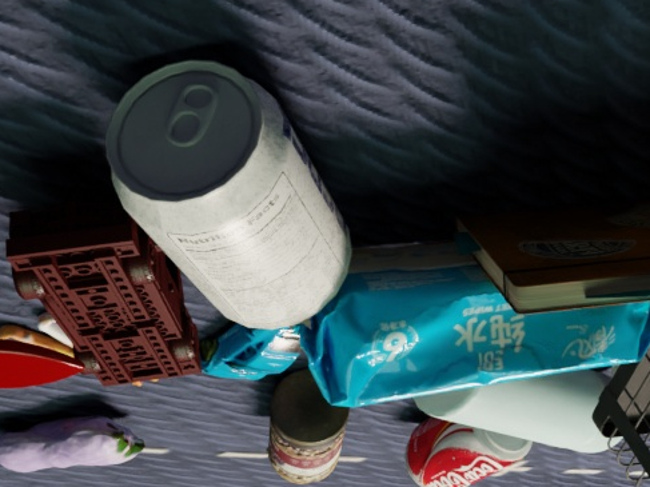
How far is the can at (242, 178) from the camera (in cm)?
55.7
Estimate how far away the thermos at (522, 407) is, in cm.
89.9
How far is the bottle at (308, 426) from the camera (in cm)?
90.2
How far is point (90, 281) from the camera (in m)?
0.59
